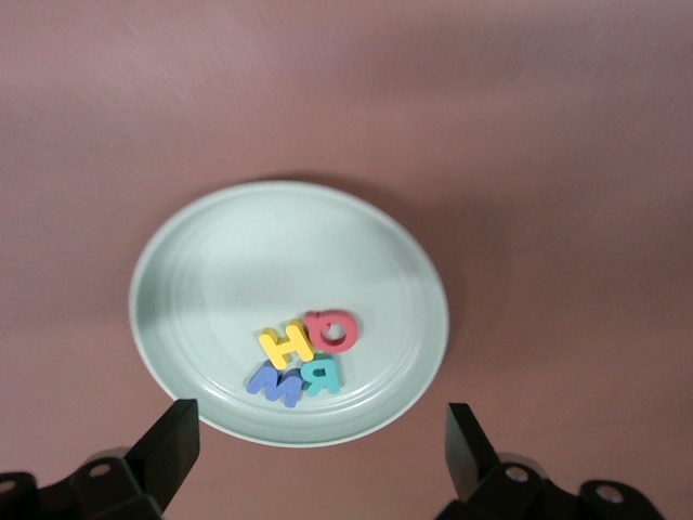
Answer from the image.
### Are the camera and the mint plate located at (217, 261) more than 40 centimeters apart? Write 1 for yes and 0 for no.
0

### The spot at pixel (183, 194) vs the spot at pixel (39, 358): is the first one nearer the camera? Write 1 for yes and 0 for no.
1

### is the camera less than 35 centimeters away from the spot at pixel (496, 228)
Write 1 for yes and 0 for no.
1

### camera to the spot at pixel (546, 315) distance pls
[centimetres]
29.8

### Estimate the distance between the camera and the spot at pixel (316, 133). [centimetres]
24.2

### Can you tell if the spot at pixel (319, 269) is more than 37 centimeters away from the camera? Write 1 for yes and 0 for no.
0

### What's the camera depth reading for the spot at pixel (88, 116) in centimetres?
23.6

### How far would I have to move to get from the spot at pixel (88, 116) to the mint plate located at (217, 261) in a straight line in centimetres?
11.0

